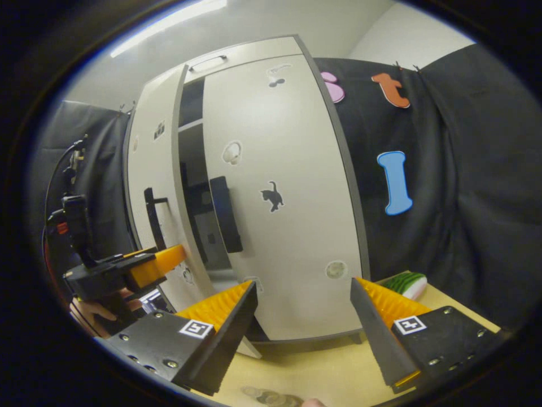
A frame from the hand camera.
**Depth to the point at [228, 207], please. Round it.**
Depth: 0.30 metres.

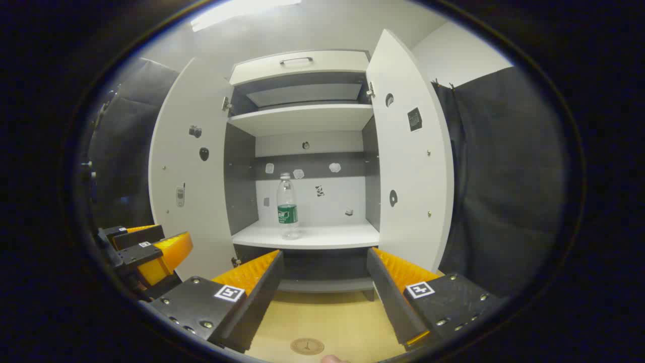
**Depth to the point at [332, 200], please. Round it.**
Depth: 0.68 metres.

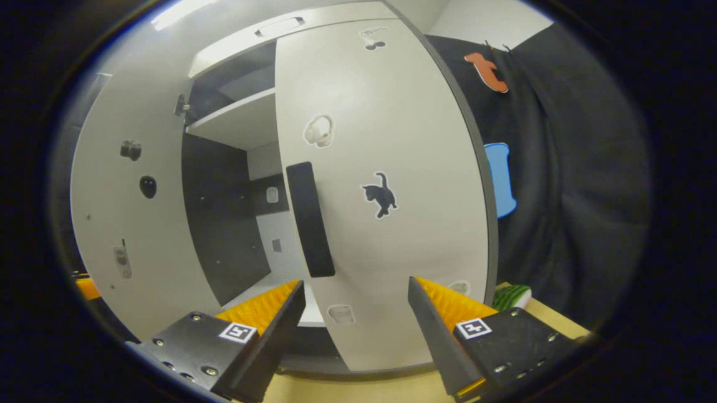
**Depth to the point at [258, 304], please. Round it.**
Depth: 0.10 metres.

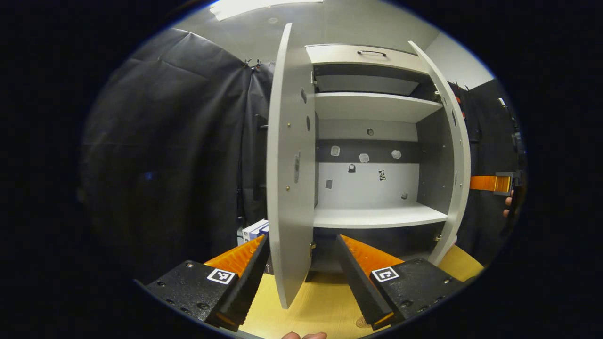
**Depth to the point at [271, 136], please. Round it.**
Depth: 0.16 metres.

